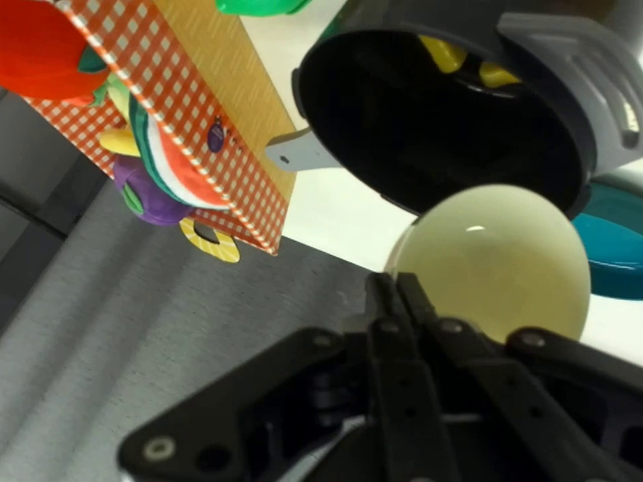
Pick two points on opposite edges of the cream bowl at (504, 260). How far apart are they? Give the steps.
Physical size ≈ 6.9 cm
Opposite edges: (414, 222), (588, 299)
Apparent size = √((588 − 414)² + (299 − 222)²) = 190 px
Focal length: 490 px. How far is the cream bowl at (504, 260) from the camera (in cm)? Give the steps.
Depth = focal length × physical size ÷ apparent size = 490 × 6.9 ÷ 190 = 17.8 cm
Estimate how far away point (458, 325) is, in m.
0.128
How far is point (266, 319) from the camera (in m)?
1.172
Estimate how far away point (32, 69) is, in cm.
27.4
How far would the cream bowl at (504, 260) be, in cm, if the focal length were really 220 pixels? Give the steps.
Depth = focal length × physical size ÷ apparent size = 220 × 6.9 ÷ 190 = 8.0 cm
